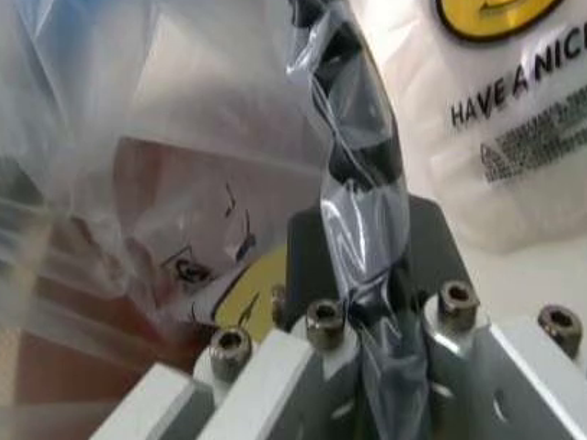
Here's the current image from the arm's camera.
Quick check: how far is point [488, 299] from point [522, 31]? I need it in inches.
I'd say 9.0 in.

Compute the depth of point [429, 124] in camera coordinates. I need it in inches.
I'd say 18.4 in.

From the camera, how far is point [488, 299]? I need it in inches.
Roughly 20.1 in from the viewpoint.

